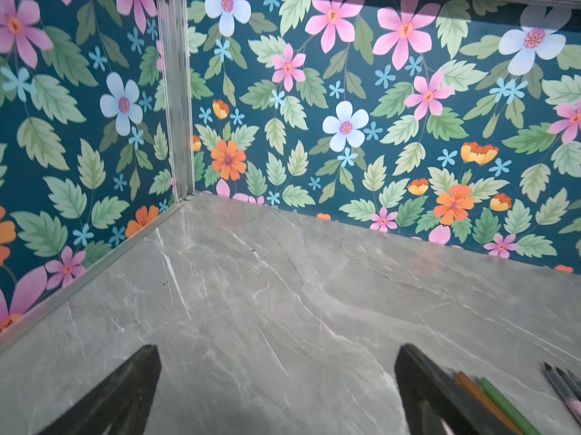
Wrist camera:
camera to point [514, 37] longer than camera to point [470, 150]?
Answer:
No.
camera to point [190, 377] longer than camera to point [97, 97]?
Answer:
No.
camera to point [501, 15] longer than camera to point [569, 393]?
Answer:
Yes.
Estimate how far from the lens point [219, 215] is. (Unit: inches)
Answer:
19.2
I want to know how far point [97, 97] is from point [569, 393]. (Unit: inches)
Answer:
27.1
